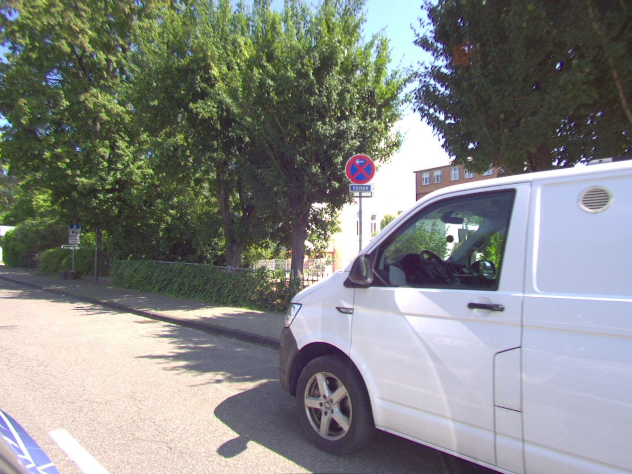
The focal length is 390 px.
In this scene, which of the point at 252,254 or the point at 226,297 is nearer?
the point at 226,297

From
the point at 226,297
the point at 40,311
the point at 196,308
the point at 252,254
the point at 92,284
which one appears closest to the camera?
the point at 226,297

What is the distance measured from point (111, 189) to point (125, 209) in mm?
903

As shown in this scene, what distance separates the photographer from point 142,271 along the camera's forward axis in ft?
55.0

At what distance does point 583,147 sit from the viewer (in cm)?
658

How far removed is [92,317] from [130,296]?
9.18ft

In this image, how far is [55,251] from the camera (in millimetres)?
25992

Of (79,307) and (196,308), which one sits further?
(79,307)

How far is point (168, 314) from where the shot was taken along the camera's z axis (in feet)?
39.2

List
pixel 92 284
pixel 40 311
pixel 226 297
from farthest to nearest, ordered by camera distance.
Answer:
pixel 92 284, pixel 40 311, pixel 226 297

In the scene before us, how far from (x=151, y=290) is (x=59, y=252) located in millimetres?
16983

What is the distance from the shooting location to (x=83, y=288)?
18.7 meters

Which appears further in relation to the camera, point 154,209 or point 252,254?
point 154,209

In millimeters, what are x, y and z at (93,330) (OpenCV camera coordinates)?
(-5458, 2232, 9808)

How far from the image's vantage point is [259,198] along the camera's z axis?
11.2 meters

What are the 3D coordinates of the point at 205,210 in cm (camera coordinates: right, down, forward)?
(-535, -123, 1922)

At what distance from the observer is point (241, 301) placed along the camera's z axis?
1019 centimetres

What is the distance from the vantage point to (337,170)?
370 inches

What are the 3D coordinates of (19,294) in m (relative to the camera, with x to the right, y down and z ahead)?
(-13.28, 2.52, 18.02)

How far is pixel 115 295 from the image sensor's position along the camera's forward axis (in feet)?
51.3

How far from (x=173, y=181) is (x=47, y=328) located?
521 centimetres

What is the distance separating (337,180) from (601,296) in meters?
8.38

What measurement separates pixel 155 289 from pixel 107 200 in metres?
4.06
